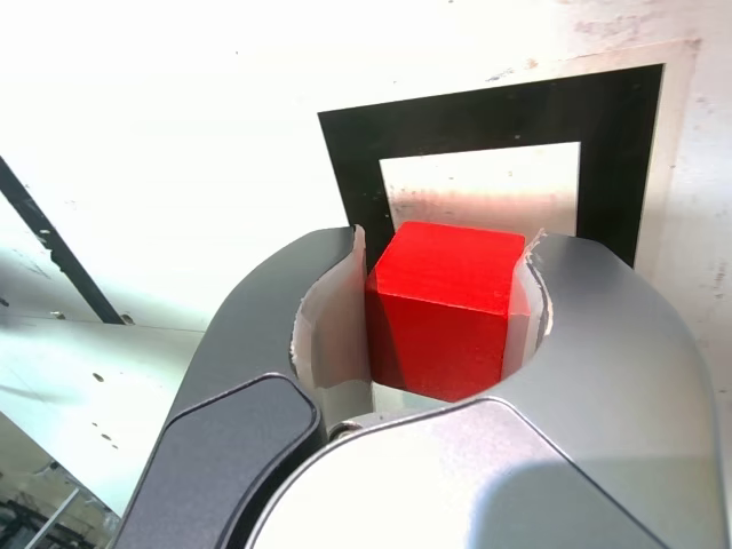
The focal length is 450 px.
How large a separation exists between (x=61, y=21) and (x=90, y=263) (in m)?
0.129

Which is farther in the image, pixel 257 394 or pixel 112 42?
pixel 112 42

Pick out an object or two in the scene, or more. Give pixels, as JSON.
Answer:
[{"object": "cube", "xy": [440, 313]}]

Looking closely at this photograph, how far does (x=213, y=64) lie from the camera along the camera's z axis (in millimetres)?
149

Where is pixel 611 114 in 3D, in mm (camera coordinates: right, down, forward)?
(68, -44, 121)

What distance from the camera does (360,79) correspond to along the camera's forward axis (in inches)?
5.36

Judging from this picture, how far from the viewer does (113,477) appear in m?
0.498

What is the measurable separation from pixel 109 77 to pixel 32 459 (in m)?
4.326

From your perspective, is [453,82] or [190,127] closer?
[453,82]

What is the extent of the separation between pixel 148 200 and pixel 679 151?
0.199 metres

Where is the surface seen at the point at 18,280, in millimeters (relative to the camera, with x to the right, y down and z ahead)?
(-220, 4, 283)

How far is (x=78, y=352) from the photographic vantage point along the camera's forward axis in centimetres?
32.1

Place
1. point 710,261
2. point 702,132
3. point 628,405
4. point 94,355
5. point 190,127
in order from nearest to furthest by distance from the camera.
point 628,405 < point 702,132 < point 710,261 < point 190,127 < point 94,355

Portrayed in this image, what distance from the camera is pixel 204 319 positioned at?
24.3 cm

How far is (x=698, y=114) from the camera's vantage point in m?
0.115

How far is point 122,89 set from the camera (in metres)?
0.166

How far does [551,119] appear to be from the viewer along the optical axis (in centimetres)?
12.6

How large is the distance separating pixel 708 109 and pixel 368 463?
4.86 inches
